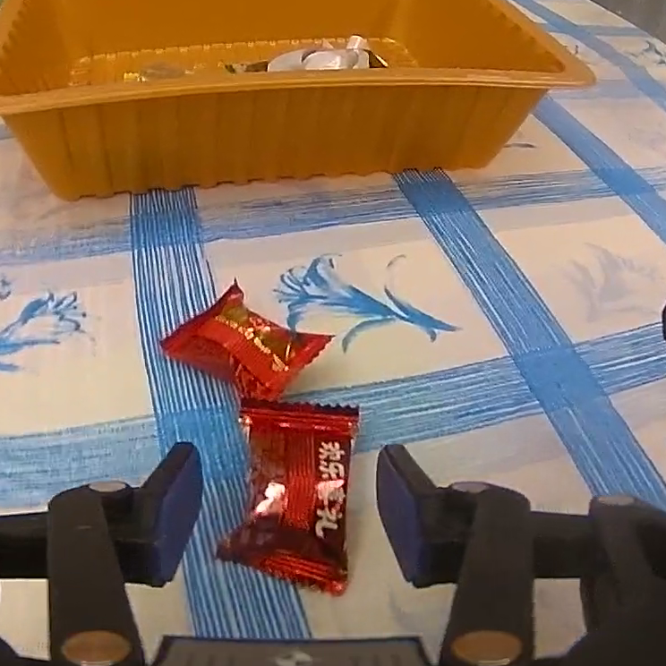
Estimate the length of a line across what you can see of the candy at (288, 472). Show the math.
True size ≈ 4.4 cm
Endpoints: (281, 577), (293, 403)
Apparent size = √((293 − 281)² + (577 − 403)²) = 174 px
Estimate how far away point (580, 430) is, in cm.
19.9
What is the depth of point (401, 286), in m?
0.250
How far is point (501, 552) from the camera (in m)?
0.078
